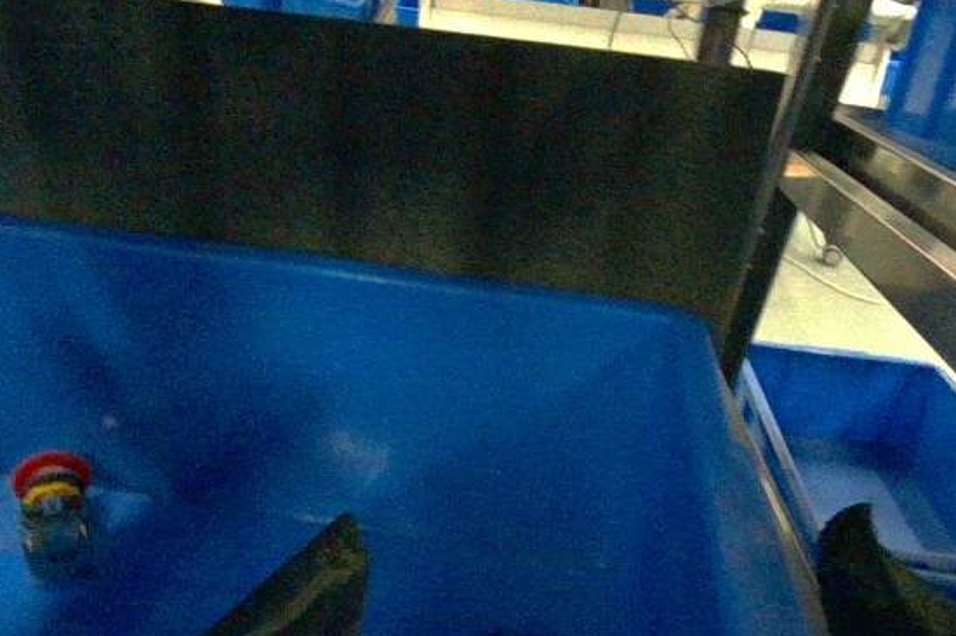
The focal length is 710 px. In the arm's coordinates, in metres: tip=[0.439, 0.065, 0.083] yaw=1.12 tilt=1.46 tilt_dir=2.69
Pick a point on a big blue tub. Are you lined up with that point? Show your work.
Big blue tub: pixel (548, 424)
Where the gripper would land if lowered straight down: below the image
Error right in the image ≈ 0.007 m
Error up in the image ≈ 0.202 m
Image right, in the arm's axes = (cos(yaw), sin(yaw)) = (cos(1.12), sin(1.12)) = (0.436, 0.900)
Image up, in the arm's axes = (-sin(yaw), cos(yaw)) = (-0.900, 0.436)
Move = error right × image right + error up × image up = 0.007 × (0.436, 0.900) + 0.202 × (-0.900, 0.436) = (-0.179, 0.094) m
New position = tip + move = (0.439, 0.065) + (-0.179, 0.094) = (0.260, 0.159) m
Length of the move = √((-0.179)² + 0.094²) = 0.202 m
Lined up (within 0.02 m)? 0.202 ≥ 0.02, so no
